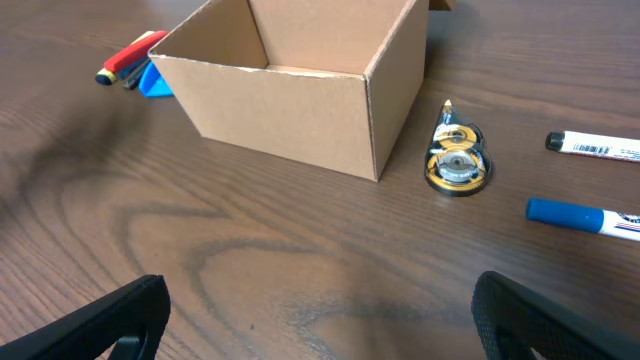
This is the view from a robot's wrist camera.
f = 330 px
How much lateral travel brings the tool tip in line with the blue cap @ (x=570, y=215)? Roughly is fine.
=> Close to 16cm right.
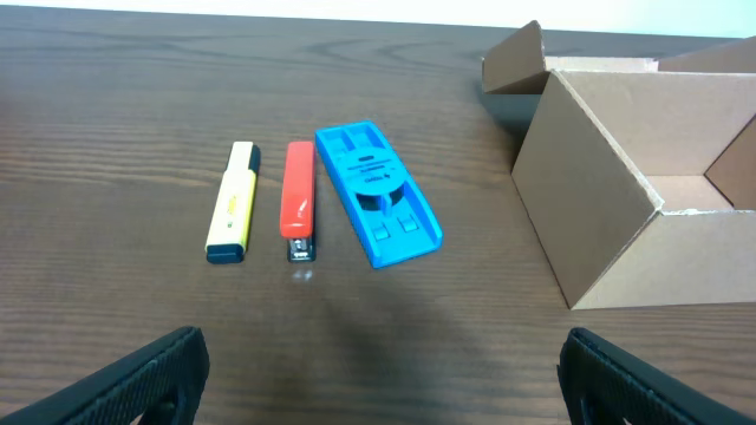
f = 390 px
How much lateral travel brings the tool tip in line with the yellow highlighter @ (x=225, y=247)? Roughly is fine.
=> Close to 10cm left.
